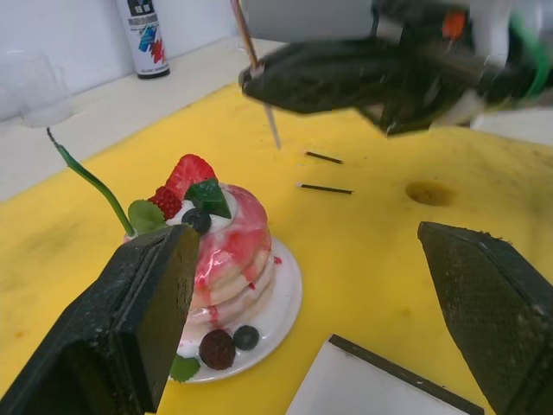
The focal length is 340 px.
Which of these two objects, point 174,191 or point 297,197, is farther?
point 297,197

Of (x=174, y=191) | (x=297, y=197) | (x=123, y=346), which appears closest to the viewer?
(x=123, y=346)

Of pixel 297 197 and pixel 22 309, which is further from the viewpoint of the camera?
pixel 297 197

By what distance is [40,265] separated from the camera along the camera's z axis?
27.4 centimetres

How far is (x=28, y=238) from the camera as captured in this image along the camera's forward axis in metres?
0.302

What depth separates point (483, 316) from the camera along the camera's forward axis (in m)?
0.072

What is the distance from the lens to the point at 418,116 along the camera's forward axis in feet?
0.585

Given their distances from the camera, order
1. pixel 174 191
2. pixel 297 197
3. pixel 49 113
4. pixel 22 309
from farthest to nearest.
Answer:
1. pixel 49 113
2. pixel 297 197
3. pixel 22 309
4. pixel 174 191

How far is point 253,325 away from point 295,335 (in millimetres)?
29

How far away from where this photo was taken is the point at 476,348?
0.075m

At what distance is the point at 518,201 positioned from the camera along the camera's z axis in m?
0.296

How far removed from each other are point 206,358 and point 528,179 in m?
0.327

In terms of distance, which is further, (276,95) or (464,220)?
(464,220)

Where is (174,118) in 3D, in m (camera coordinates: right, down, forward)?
(-0.143, -0.130, 0.481)

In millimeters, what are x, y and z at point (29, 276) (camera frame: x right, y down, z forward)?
(-194, 52, 266)

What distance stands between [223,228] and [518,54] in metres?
0.171

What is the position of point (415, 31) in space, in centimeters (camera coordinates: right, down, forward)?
(6.0, -7.8, 14.6)

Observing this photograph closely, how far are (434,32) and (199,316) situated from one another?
0.182 metres

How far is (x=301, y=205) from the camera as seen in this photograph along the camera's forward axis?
0.308 meters

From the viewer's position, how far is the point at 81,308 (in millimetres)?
61

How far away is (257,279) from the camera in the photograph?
0.204 meters

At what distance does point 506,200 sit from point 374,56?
0.225 metres

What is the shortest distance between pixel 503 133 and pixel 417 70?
0.324 m
